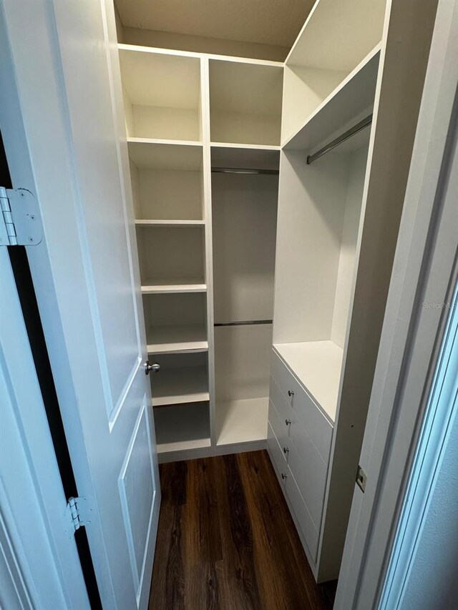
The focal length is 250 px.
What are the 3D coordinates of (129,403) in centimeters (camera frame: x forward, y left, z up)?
(89, 36, -36)

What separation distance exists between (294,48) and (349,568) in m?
2.05

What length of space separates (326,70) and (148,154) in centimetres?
109

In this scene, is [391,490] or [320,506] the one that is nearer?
[391,490]

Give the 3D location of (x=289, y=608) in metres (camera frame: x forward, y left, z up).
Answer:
(1.11, -0.27, -1.36)

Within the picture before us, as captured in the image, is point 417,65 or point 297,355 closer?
point 417,65

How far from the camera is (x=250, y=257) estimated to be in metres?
1.98

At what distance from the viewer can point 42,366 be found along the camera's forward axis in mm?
530

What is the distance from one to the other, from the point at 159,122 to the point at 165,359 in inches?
67.1

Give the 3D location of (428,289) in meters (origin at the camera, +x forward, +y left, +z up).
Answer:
(0.44, -0.36, 0.03)

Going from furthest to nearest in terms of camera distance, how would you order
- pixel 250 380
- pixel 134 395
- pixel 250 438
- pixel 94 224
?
1. pixel 250 380
2. pixel 250 438
3. pixel 134 395
4. pixel 94 224

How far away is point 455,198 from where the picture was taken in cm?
40

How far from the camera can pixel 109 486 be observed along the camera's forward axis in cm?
69

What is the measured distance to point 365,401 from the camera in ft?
3.16

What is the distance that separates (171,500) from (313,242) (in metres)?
1.87

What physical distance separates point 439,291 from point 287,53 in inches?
79.6

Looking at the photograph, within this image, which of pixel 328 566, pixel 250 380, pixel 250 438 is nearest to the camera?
pixel 328 566

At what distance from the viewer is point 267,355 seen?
7.34 feet

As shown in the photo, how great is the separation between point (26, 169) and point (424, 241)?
696 millimetres

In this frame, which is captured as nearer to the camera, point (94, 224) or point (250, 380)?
point (94, 224)

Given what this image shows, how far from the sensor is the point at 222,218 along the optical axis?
6.11 feet

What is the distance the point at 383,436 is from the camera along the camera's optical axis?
1.79 feet

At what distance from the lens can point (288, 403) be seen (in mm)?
1449
